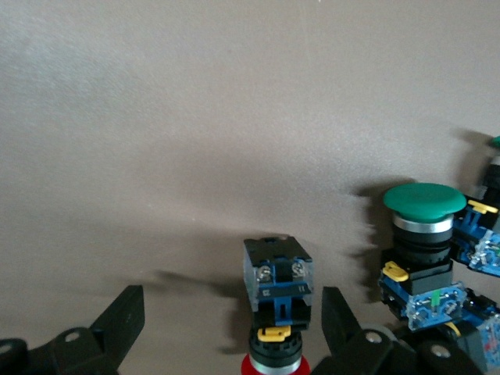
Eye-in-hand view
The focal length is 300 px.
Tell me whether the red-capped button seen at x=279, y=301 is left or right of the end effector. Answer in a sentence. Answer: With respect to the fingers, the red-capped button seen at x=279, y=301 is located on the right.
